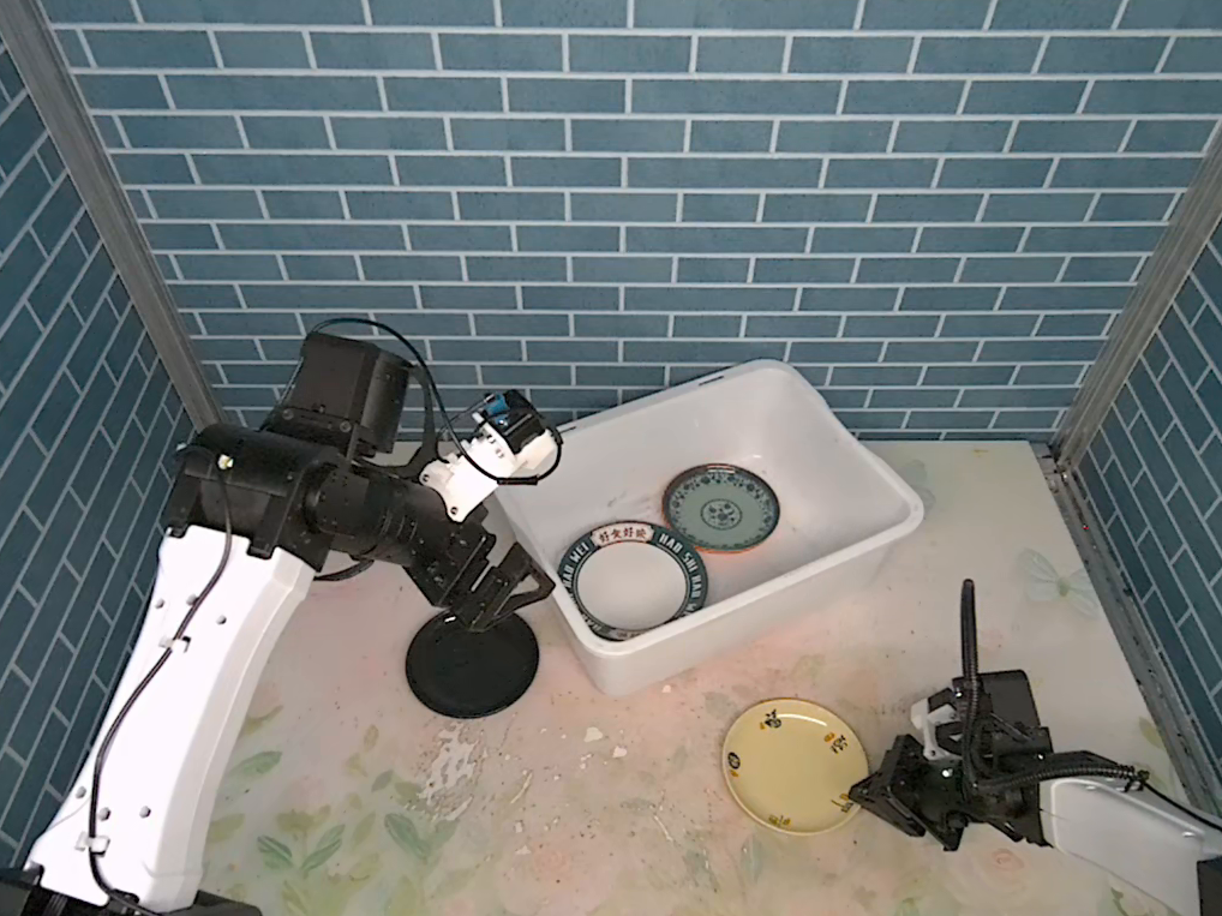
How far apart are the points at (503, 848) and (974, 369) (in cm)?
84.6
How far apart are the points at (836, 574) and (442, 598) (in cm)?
47.8
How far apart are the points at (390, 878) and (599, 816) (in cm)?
21.2
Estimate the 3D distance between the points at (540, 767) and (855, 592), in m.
0.45
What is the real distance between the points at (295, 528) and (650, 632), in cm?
46.7
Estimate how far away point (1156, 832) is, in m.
0.54
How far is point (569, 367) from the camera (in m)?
1.18
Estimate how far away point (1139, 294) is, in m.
1.08
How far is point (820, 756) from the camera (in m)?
0.94
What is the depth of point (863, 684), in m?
1.01
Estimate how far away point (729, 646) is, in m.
1.03
